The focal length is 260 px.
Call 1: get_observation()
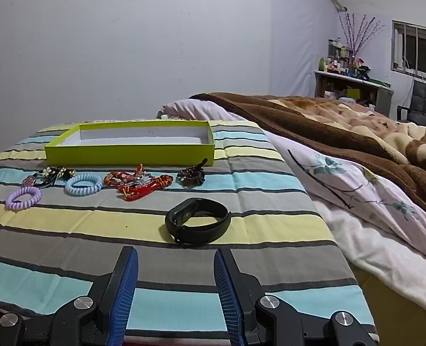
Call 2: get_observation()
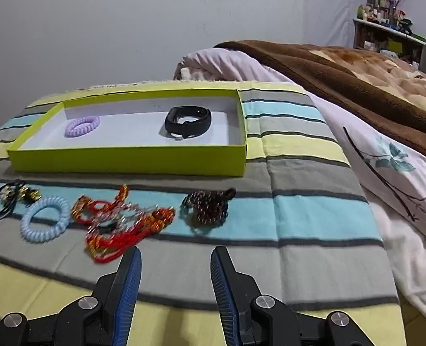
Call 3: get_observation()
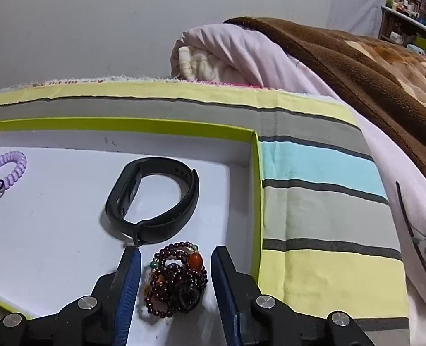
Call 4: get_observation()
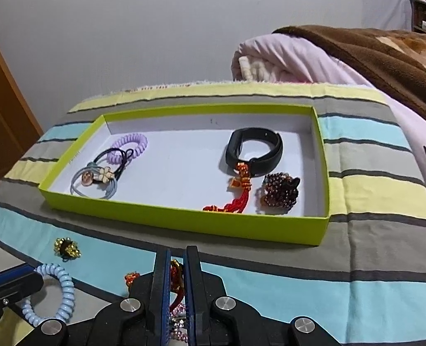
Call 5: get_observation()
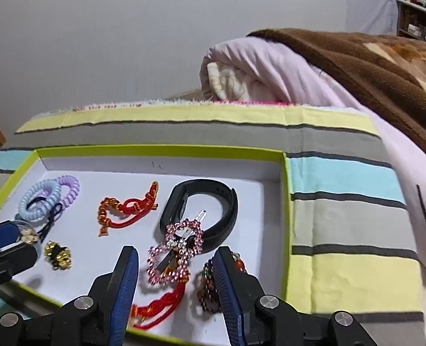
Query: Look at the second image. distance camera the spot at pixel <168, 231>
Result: About 19.0 cm
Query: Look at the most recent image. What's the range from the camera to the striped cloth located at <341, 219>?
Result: About 18.5 cm
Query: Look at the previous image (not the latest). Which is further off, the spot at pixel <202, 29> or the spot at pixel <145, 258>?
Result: The spot at pixel <202, 29>
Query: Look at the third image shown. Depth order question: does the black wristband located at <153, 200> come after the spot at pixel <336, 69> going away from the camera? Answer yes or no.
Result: No
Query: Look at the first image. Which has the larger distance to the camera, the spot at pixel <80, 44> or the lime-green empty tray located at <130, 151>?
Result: The spot at pixel <80, 44>
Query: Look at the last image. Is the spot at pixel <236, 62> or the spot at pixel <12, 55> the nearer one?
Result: The spot at pixel <236, 62>
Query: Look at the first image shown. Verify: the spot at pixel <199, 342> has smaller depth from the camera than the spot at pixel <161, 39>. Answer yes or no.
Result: Yes
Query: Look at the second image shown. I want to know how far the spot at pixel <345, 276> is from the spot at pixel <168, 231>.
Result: About 13.9 cm
